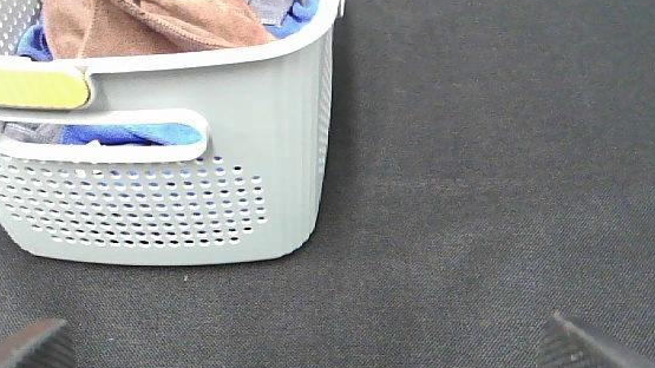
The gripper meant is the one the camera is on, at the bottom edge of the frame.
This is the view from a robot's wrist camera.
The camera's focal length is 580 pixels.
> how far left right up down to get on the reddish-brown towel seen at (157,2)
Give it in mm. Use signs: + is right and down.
-117, -58
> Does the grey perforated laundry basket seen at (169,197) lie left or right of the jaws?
left
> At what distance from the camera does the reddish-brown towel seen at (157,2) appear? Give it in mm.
482
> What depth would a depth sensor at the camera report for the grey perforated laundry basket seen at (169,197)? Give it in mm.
352
